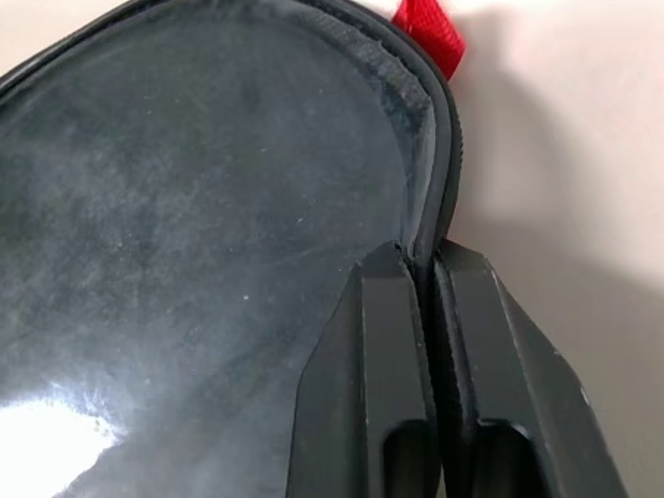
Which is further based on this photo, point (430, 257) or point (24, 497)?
point (24, 497)

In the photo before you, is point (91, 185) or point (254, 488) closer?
point (254, 488)

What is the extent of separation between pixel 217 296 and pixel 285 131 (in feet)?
0.13

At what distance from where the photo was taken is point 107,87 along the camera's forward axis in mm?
155

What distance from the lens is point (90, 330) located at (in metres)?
0.13

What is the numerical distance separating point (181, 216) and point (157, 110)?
0.03 m

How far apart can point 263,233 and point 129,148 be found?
5.0 cm

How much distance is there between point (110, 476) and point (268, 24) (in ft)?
0.34

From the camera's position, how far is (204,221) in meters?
0.13

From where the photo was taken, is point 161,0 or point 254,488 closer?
point 254,488

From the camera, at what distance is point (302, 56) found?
5.13 inches

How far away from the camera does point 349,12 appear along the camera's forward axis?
0.12 m

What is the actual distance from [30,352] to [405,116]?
10.1 cm

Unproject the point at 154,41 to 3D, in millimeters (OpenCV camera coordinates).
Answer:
(-48, -56, 153)

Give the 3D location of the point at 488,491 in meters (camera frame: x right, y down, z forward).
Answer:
(0.017, 0.027, 0.064)

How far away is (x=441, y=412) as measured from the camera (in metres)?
0.07

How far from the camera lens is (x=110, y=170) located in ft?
0.48

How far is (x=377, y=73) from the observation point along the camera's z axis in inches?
4.67

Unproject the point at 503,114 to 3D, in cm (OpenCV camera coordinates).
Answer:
(3.8, -3.0, 12.5)

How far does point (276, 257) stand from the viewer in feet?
0.38

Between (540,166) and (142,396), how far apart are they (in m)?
0.09
